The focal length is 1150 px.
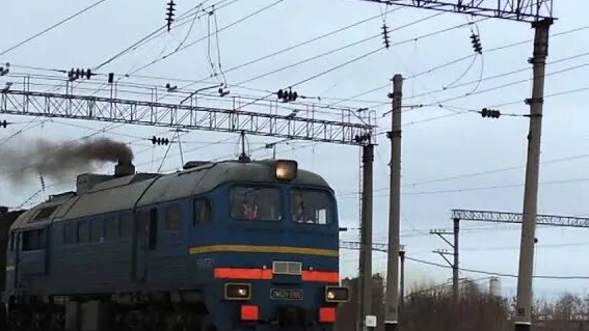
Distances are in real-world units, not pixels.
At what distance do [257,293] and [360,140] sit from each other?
16.5 metres

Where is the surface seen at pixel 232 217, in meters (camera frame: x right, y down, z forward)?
(-1.11, 0.93, 20.46)

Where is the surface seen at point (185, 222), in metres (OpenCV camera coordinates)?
(-2.01, 1.06, 21.15)

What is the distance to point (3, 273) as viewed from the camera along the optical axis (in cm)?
3075

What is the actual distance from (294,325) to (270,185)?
2.60 m

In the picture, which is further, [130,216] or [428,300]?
[428,300]

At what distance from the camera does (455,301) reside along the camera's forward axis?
193ft

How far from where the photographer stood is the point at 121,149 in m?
32.5

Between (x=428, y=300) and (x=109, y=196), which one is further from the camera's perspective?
(x=428, y=300)

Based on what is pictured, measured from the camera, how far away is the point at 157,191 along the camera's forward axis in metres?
22.7

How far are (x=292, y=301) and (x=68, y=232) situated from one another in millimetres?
7136

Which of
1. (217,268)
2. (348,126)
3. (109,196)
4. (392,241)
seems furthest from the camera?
(348,126)

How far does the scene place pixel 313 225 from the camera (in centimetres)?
2167

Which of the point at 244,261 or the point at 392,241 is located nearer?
the point at 244,261

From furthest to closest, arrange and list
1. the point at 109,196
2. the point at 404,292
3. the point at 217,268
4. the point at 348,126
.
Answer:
the point at 404,292 > the point at 348,126 > the point at 109,196 > the point at 217,268

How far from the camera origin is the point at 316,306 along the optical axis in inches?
832

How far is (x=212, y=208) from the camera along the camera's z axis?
67.3 ft

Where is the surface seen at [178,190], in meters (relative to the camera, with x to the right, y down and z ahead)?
(-2.22, 0.48, 21.84)

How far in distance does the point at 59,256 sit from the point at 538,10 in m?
12.0

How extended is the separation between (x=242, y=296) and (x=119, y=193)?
5391 millimetres

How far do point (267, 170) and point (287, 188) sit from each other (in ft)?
1.66

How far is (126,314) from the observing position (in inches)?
947

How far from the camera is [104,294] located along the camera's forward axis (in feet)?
79.3
